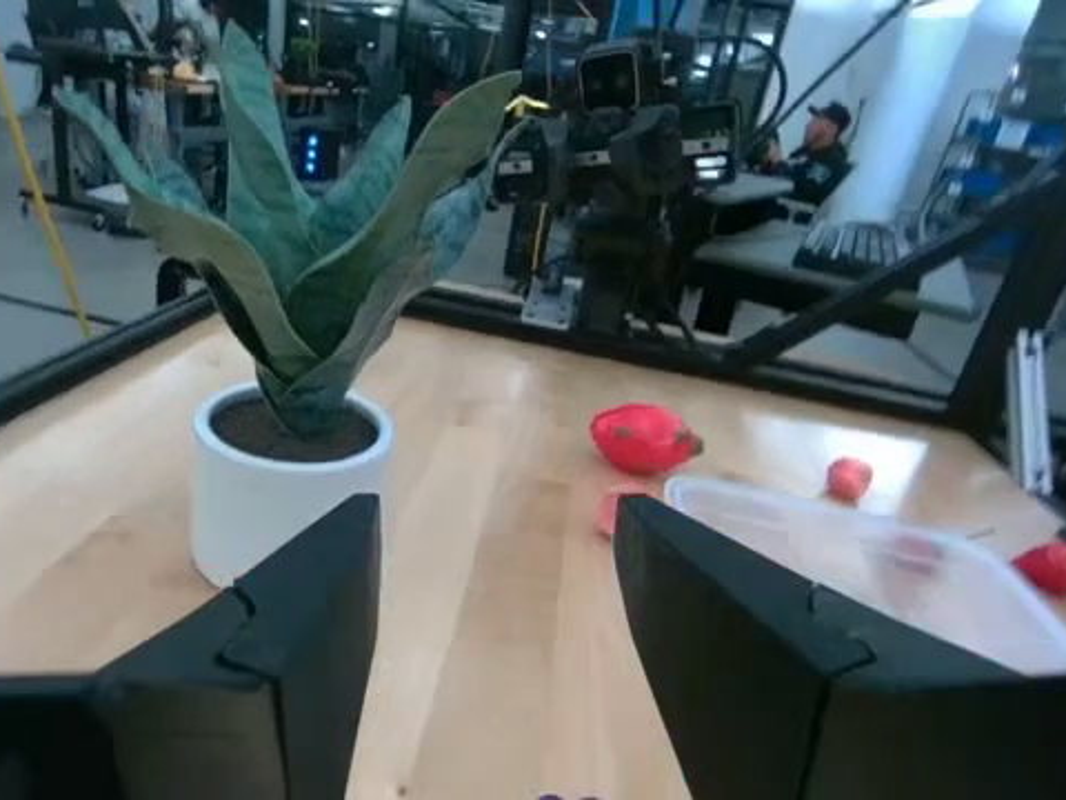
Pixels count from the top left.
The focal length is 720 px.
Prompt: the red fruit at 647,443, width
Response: 47 millimetres

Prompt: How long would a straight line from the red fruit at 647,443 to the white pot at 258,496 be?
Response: 283 millimetres

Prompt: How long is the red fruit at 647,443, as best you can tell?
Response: 73 millimetres

